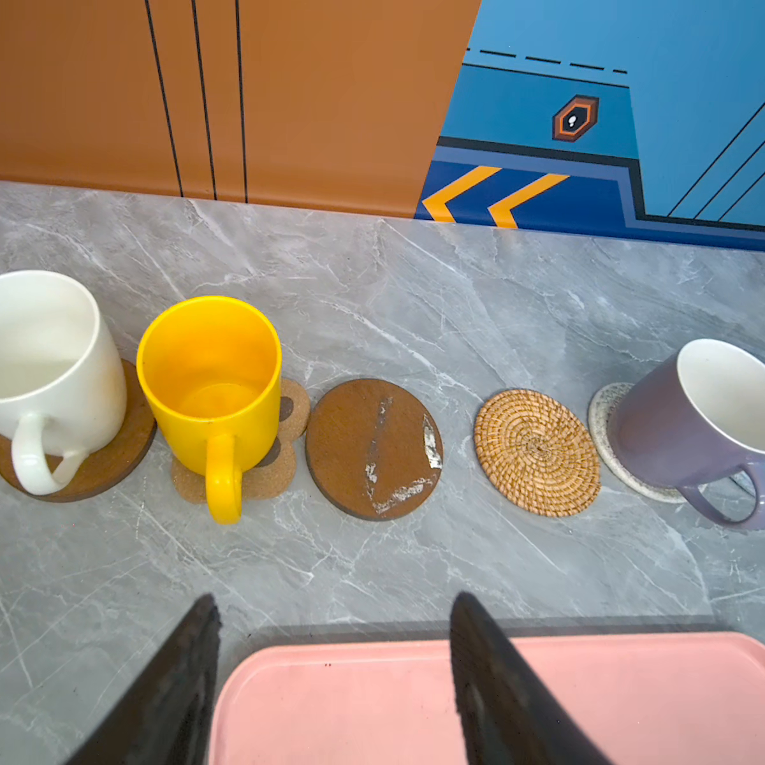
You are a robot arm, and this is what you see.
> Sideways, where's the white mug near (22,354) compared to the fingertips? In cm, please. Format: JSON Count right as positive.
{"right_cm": -20}
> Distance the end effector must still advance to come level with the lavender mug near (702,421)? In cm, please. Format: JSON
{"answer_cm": 18}
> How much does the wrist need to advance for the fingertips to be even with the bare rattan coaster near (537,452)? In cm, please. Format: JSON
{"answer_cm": 23}
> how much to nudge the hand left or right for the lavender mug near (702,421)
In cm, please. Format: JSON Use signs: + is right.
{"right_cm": 25}
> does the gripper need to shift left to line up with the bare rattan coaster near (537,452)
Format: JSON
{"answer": false}
